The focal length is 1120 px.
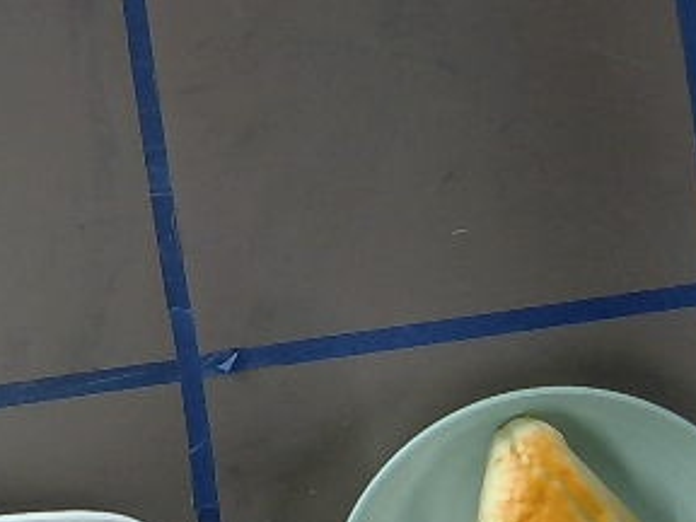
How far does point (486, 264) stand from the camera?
504mm

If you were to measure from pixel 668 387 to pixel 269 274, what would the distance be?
18.3 cm

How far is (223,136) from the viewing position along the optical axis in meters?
0.486

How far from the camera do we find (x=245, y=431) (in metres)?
0.491

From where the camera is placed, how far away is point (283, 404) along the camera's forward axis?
0.493 metres

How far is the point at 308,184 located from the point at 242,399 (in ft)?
0.325

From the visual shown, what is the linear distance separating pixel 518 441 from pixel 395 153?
133mm

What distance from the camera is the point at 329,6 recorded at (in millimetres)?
491

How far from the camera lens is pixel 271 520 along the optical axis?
0.494 metres

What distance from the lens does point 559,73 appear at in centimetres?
50.6

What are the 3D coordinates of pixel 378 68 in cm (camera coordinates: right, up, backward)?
(1.3, 8.4, -49.5)

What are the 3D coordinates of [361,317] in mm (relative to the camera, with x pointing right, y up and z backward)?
(5, -25, -497)

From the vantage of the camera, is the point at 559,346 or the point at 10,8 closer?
the point at 10,8

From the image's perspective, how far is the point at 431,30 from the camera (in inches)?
19.58

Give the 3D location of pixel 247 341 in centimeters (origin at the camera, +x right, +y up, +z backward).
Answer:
(-4.4, -3.6, -49.1)

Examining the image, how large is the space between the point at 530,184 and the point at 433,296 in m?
0.064

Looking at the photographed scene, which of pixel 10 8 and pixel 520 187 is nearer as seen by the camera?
pixel 10 8

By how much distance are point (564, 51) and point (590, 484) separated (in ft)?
0.610

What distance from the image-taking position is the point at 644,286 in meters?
0.514

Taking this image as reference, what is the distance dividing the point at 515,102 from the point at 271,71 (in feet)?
0.354

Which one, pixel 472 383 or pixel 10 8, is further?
pixel 472 383
